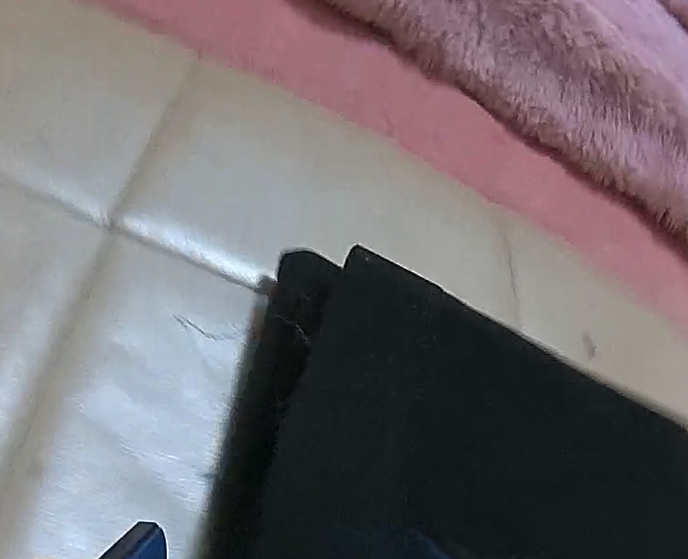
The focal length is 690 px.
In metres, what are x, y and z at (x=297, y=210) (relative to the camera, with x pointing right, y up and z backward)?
(-0.021, 0.032, -0.315)

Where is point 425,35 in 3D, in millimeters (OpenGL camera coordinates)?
(55, 160, -429)

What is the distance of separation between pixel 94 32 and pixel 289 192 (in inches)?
5.45

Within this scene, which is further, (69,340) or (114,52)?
(114,52)

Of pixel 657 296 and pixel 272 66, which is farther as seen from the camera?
pixel 657 296

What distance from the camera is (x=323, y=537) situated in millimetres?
195

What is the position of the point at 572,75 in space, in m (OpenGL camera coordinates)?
(0.162, 0.148, -0.457)

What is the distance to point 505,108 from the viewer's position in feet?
1.505

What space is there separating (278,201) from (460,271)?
0.103 meters

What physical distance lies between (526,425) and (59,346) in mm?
182

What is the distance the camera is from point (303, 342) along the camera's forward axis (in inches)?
9.96

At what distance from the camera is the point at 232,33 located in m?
0.388

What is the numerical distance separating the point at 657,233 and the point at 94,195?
16.78 inches

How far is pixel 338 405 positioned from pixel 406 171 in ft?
0.631

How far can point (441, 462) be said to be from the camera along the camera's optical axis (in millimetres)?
236

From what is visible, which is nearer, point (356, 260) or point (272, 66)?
point (356, 260)

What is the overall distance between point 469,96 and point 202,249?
0.262 metres

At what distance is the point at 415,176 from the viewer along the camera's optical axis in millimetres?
390

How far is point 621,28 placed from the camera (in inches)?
19.45

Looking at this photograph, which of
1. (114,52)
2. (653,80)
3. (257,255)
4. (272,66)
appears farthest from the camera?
(653,80)

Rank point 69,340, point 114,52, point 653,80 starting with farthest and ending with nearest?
1. point 653,80
2. point 114,52
3. point 69,340

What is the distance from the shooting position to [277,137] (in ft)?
1.130

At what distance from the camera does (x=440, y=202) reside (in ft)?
1.272
